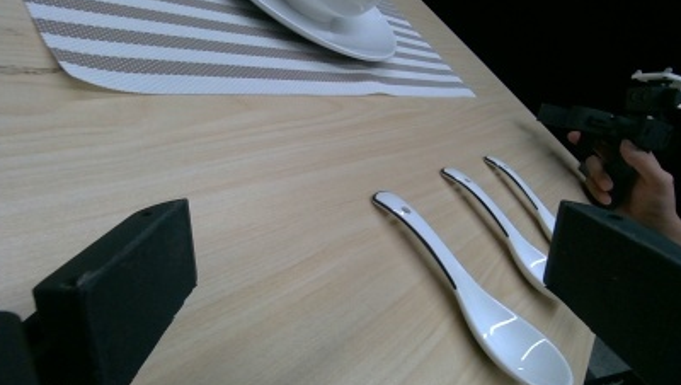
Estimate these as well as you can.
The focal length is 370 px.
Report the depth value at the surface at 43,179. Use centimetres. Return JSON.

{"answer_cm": 12.7}

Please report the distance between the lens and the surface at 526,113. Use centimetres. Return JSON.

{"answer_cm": 57.2}

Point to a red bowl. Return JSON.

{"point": null}

